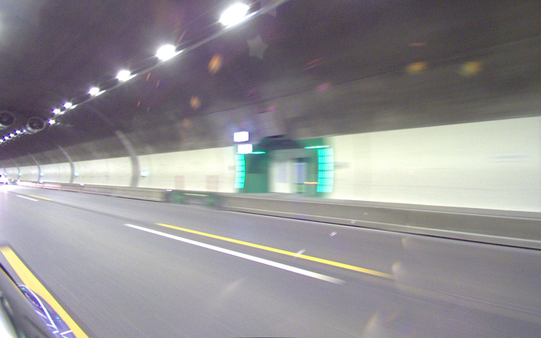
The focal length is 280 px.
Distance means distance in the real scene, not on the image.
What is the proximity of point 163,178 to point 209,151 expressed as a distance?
6989mm

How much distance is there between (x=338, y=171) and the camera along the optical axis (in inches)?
527

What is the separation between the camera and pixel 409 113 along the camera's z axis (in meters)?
10.9

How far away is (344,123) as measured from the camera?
41.5 ft

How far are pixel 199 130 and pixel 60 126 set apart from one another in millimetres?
21615

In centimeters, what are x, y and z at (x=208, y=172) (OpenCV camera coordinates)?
(-408, 30, 2000)

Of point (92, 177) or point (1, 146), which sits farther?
point (1, 146)

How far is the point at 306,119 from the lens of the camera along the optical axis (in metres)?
13.7

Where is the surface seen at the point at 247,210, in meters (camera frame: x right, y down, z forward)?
(-0.66, 1.43, 9.68)

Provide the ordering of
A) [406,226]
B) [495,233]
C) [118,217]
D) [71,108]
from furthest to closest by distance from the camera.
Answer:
[71,108] > [118,217] > [406,226] > [495,233]

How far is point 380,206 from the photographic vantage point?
11886 millimetres

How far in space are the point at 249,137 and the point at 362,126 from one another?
6.75 m

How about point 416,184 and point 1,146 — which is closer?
point 416,184

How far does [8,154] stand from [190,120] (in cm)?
6242

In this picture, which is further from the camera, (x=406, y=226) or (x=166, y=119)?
(x=166, y=119)

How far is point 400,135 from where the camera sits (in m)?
11.4

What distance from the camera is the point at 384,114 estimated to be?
11.4m

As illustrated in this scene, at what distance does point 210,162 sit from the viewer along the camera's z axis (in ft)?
64.8

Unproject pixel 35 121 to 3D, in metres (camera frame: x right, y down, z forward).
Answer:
(-25.53, -5.01, 31.12)

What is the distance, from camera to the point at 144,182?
26211 mm

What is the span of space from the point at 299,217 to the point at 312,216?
0.45m

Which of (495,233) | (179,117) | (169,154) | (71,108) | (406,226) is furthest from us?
(71,108)

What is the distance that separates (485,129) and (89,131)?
1258 inches
